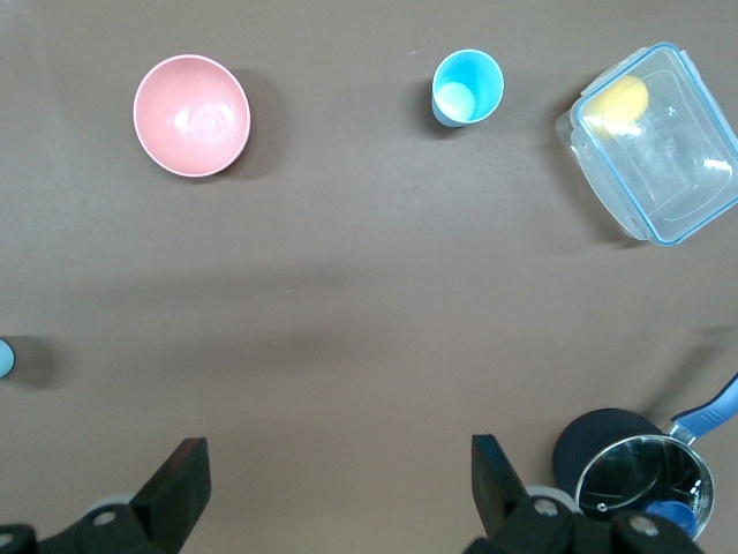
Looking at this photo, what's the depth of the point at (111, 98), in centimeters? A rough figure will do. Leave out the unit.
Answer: 55
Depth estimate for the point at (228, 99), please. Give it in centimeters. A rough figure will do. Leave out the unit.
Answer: 54
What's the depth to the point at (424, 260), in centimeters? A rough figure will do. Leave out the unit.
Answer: 58
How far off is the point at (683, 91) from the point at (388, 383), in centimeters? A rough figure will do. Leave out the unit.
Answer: 50
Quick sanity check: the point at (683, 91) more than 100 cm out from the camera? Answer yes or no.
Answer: no
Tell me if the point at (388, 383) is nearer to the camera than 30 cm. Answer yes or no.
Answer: no
